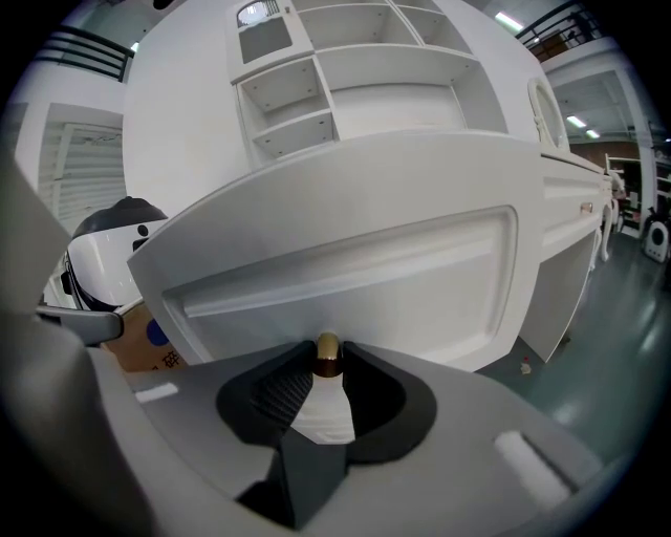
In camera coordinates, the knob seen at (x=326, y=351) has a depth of 97 mm.
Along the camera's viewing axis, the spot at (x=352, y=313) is 105 mm out.
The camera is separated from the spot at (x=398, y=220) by 89 mm.
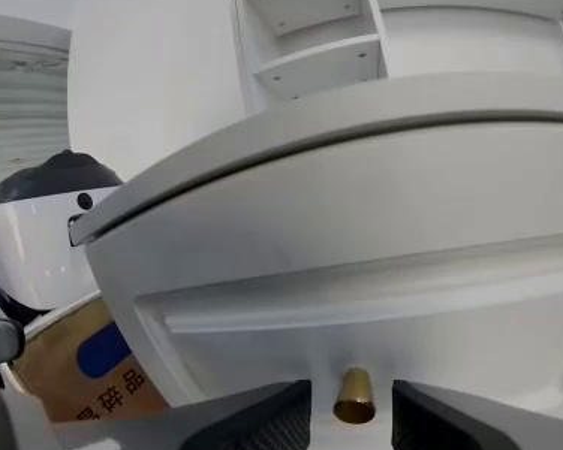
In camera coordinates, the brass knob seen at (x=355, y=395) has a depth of 75 mm.
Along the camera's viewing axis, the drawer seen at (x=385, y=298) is 84 mm out.
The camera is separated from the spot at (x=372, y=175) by 80 mm.
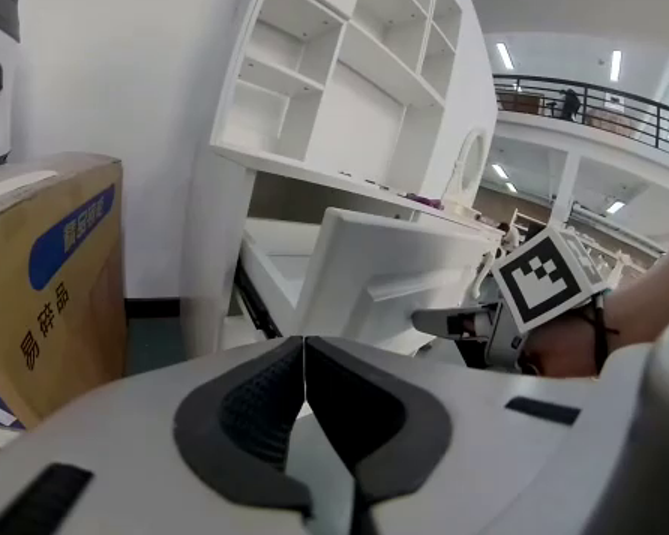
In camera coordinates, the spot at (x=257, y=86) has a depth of 602 mm.
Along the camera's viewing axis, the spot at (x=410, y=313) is 273 mm out.
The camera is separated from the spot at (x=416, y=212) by 489 mm.
